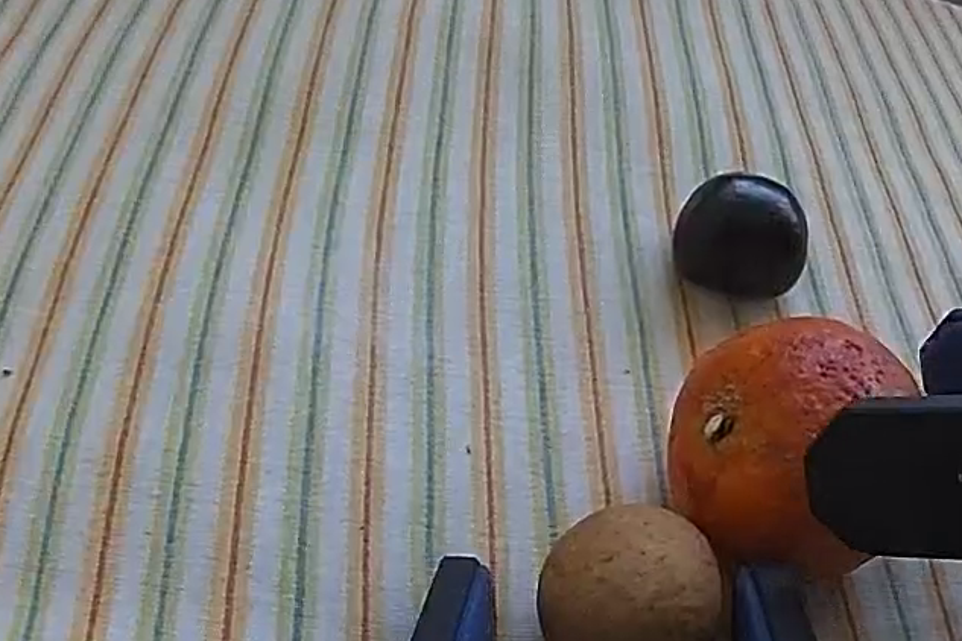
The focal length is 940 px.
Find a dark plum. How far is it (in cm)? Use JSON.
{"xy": [740, 233], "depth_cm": 16.2}
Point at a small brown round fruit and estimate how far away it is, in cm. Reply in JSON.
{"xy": [629, 600], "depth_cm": 10.8}
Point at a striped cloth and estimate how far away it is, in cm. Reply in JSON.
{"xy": [56, 278], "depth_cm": 13.4}
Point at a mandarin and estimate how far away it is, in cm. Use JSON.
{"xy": [781, 441], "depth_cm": 11.7}
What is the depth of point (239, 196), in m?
0.156
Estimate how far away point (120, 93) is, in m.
0.163
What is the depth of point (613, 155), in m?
0.188
